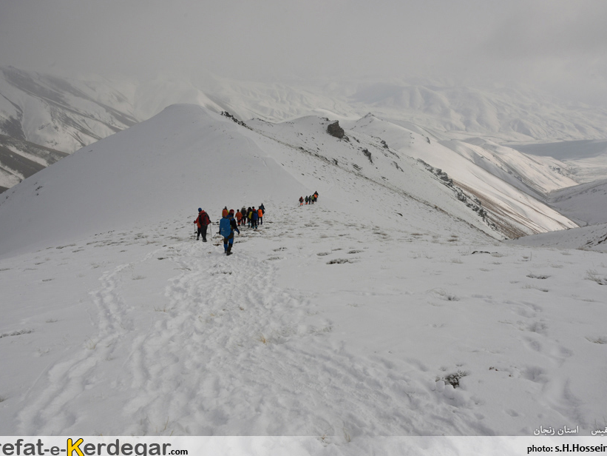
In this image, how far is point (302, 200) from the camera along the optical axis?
27172 millimetres

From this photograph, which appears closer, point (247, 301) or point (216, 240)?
point (247, 301)

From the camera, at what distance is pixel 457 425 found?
3394 mm

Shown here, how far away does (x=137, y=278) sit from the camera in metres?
9.84

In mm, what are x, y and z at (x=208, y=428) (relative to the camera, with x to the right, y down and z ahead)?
(-1133, 2376, 3488)

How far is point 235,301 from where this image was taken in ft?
25.9

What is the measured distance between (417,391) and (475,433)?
0.78m

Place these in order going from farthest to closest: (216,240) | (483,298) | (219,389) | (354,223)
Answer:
(354,223) → (216,240) → (483,298) → (219,389)

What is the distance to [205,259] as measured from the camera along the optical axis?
12.6 metres

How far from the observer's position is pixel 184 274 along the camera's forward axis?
1042 centimetres

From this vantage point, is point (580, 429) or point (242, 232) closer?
point (580, 429)

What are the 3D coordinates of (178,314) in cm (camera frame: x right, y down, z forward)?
(-299, 207, 694)

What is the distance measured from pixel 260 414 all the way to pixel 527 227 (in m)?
96.1

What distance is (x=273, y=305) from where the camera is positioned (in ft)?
24.3

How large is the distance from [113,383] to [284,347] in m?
2.70

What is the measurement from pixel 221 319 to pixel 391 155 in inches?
3199

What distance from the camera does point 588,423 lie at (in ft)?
10.5

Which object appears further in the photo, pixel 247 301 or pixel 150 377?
pixel 247 301

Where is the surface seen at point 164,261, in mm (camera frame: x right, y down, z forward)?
(-5850, 1415, 12161)

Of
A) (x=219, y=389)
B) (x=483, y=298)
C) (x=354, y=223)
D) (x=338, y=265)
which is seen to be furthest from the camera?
(x=354, y=223)

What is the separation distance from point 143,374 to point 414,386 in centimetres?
404

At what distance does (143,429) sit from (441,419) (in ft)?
11.3

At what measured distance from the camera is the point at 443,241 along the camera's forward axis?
15493 mm
